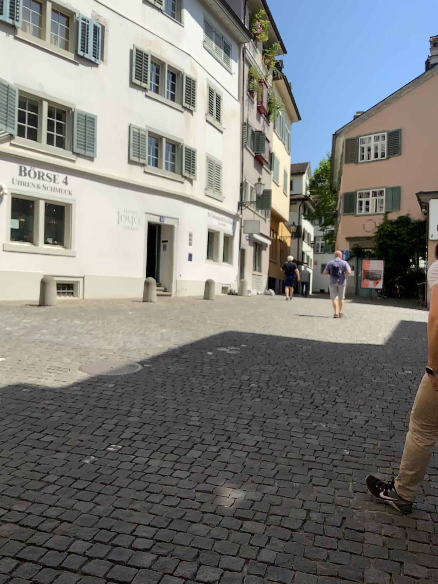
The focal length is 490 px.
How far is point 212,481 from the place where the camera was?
304 cm

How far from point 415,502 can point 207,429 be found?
1.70 meters

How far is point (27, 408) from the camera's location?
4348 mm

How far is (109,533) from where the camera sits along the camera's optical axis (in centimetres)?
246

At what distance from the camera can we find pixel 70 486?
2.93m

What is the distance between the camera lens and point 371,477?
3023mm

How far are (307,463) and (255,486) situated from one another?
0.51m

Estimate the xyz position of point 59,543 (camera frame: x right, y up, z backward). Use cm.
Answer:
(-78, -122, -237)

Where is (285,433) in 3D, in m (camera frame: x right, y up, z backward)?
(0.52, -1.14, -3.89)

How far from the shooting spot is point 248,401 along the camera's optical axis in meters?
4.72

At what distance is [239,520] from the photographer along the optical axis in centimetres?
261

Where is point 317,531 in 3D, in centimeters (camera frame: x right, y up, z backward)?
(50, -124, -252)

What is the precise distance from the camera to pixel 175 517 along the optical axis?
2.62m

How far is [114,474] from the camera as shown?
3090 mm
